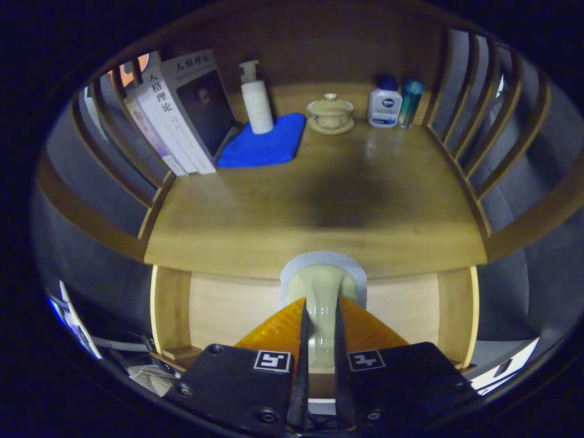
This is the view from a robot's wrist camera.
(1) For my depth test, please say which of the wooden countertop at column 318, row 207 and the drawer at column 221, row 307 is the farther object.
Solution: The drawer, I'd say.
